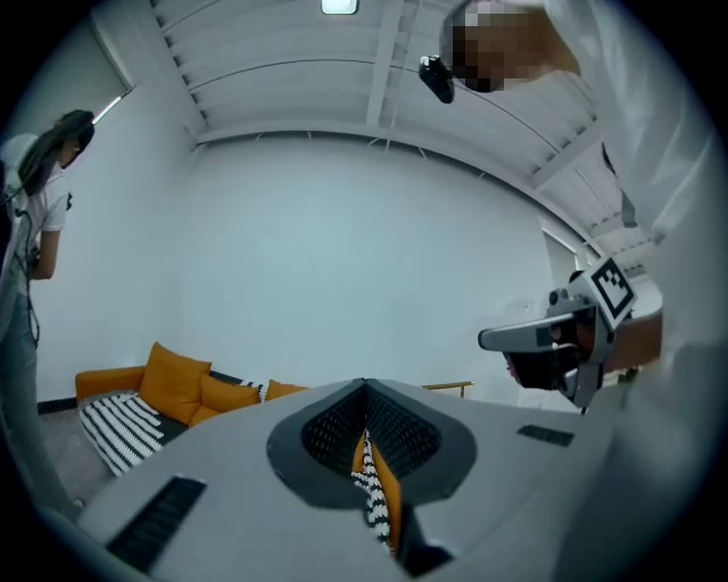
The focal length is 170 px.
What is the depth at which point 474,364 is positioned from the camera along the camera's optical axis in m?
1.047

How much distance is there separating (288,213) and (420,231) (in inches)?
38.47

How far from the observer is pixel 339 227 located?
1.134m

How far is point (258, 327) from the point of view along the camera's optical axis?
0.952 m

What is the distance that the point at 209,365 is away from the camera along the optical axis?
2.651 feet

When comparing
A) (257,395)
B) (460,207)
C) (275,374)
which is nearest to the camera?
(257,395)

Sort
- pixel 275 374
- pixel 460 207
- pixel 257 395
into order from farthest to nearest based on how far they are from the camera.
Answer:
pixel 460 207, pixel 275 374, pixel 257 395

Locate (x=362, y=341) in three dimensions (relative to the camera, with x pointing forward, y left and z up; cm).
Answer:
(100.8, -0.4, -29.3)

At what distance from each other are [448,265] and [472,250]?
0.291 m

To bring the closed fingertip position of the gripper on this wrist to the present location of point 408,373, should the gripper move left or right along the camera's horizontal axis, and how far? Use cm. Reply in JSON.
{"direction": "right", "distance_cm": 28.9}

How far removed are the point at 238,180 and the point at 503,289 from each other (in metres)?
2.453

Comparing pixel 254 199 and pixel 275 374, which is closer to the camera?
pixel 275 374

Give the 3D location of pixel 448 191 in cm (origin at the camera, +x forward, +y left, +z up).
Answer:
(130.9, -78.2, 91.6)

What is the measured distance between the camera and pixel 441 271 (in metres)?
1.150

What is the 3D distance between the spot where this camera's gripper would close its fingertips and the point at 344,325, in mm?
924

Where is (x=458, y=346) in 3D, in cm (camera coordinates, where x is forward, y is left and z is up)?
(106.2, -67.1, -36.7)

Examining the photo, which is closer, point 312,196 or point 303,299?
point 303,299

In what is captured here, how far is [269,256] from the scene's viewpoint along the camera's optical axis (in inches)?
41.26

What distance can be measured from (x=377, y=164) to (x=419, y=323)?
1373mm

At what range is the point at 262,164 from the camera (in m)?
1.197

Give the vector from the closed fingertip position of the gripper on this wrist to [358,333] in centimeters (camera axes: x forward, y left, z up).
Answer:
(90.6, 2.5, -19.2)

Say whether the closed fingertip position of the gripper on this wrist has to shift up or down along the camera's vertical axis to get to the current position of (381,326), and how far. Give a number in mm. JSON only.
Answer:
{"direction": "down", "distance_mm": 155}

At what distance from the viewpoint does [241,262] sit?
1.020 m

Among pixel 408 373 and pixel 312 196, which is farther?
pixel 312 196

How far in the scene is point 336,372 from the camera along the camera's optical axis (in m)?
0.956

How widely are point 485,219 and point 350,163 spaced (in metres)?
1.301

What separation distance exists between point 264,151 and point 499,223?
2.360m
